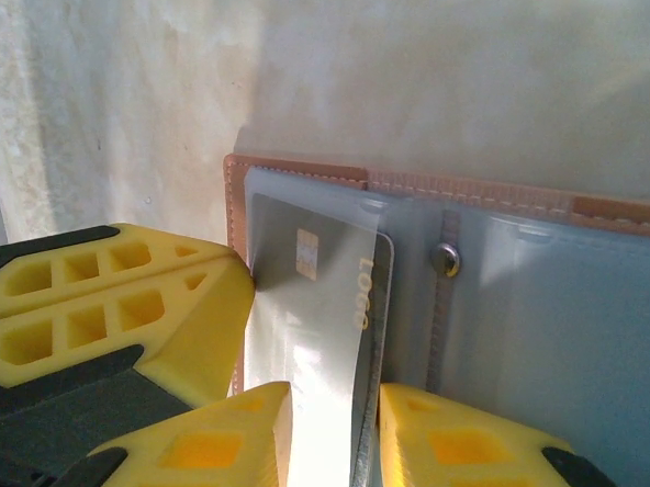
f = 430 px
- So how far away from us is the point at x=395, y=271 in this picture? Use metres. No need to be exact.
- I'd estimate 0.09m.
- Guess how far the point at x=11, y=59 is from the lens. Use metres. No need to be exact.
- It's 0.32m away.
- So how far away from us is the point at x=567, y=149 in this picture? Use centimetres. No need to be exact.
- Close to 7cm.
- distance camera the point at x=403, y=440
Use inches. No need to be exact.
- 3in.
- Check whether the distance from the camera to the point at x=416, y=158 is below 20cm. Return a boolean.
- True
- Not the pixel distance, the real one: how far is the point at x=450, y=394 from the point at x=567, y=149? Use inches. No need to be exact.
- 2in or so.
